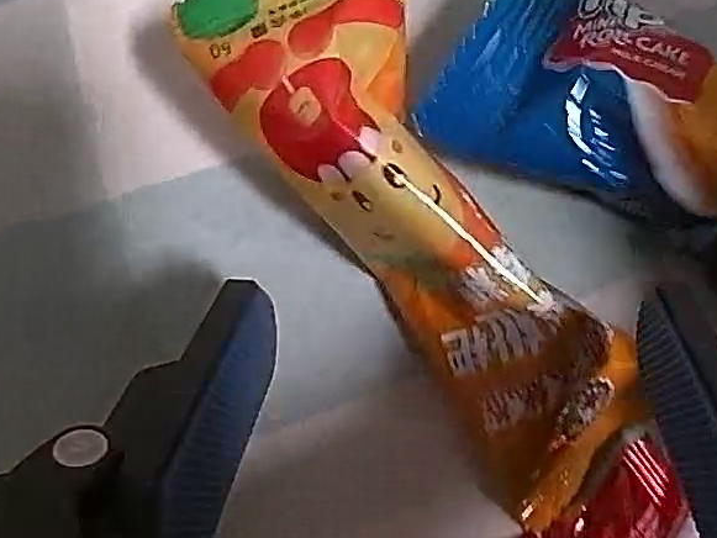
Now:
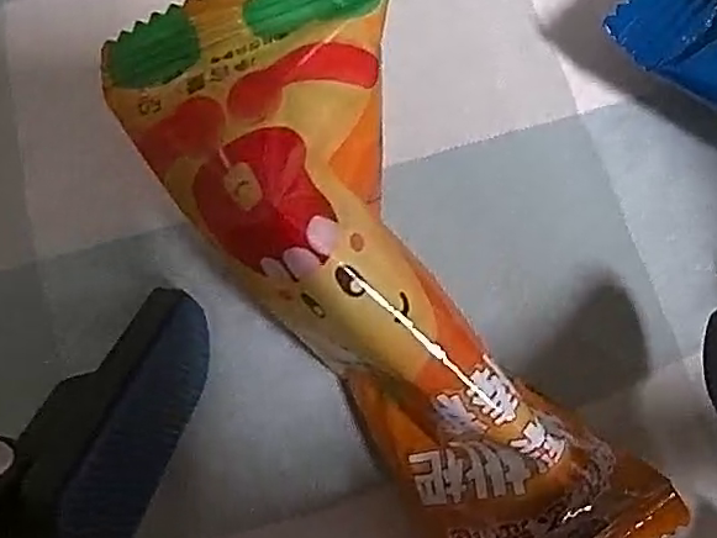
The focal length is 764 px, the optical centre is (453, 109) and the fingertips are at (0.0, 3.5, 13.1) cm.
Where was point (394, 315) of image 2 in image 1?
[428, 204]
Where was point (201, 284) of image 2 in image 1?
[259, 213]
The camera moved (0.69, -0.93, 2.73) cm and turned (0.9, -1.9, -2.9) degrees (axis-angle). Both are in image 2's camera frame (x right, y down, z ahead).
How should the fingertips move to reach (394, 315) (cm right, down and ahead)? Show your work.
Same point in image 1: (428, 204)
Lens distortion: small
With the camera's turn undone = (428, 204) rotated by (-0.9, 1.9, 2.9) degrees = (448, 215)
Parallax in y = 215 - 315 = -100 px
Pixels from centre = 215 - 109 = 106 px
Depth = (focal length * move down - pixels from centre * move ahead) / parallax = (764 * (-0.93) - 106 * 2.73) / (-100) = (-710.52 - 289.38) / (-100) = -999.9 / (-100) = 10.0 cm
Right of the camera = (x - centre x) * depth / focal length = (394 - 453) * 10.0 / 764 = -0.8 cm
Down from the camera = (y - centre y) * depth / focal length = (315 - 109) * 10.0 / 764 = 2.7 cm
Offset = (right, down, depth) - fingertips = (-0.8, 2.7, 10.0) - (0.0, 3.5, 13.1) = (-0.8, -0.8, -3.1) cm
If I closed now, would that point be between the fingertips? maybe
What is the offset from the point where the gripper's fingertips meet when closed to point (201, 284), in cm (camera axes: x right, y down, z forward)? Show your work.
Same point in image 1: (259, 213)
Lens distortion: too large to triangulate
Estimated depth: about 12.3 cm
Right of the camera: about -4.3 cm
Down from the camera: about 3.0 cm
Offset = (right, down, depth) - fingertips = (-4.3, 3.0, 12.3) - (0.0, 3.5, 13.1) = (-4.3, -0.5, -0.8) cm
If I closed now, would that point be between the fingertips? maybe
